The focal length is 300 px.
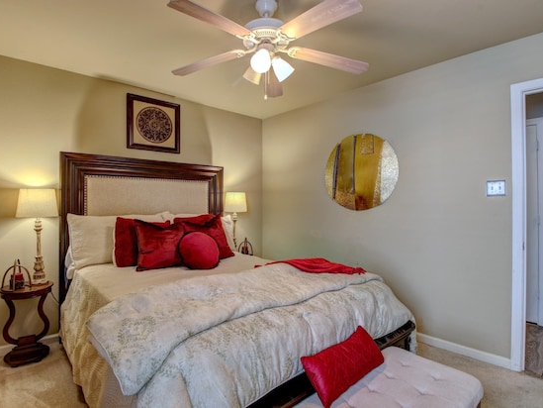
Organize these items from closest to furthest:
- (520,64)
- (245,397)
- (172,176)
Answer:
(245,397)
(520,64)
(172,176)

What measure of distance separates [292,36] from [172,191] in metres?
2.25

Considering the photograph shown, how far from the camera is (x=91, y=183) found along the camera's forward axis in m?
2.85

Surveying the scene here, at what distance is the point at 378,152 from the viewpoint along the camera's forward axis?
313 centimetres

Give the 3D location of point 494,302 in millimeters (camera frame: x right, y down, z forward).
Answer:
(1775, 788, 2501)

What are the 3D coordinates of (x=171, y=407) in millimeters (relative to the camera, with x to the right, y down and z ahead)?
(-355, 719, 1049)

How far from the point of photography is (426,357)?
2.58 m

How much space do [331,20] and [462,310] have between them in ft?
8.26

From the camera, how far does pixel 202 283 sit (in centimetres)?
170

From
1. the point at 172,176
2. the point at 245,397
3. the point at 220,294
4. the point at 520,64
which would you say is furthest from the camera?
the point at 172,176

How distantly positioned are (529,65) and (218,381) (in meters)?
3.01

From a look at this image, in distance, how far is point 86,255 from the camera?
97.3 inches

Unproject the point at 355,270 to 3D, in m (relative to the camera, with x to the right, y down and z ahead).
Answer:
(0.61, 0.49, 2.24)

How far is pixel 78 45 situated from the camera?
2.28 meters

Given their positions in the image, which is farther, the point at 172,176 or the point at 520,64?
the point at 172,176

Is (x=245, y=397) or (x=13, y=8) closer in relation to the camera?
(x=245, y=397)

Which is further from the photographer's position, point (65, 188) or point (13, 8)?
point (65, 188)

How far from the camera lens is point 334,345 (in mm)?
1609

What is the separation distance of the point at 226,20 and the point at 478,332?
2.97m

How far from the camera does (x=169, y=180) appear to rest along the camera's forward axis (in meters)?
3.40

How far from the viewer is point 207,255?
252cm

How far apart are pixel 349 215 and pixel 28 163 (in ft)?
10.4

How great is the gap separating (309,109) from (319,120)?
9.4 inches
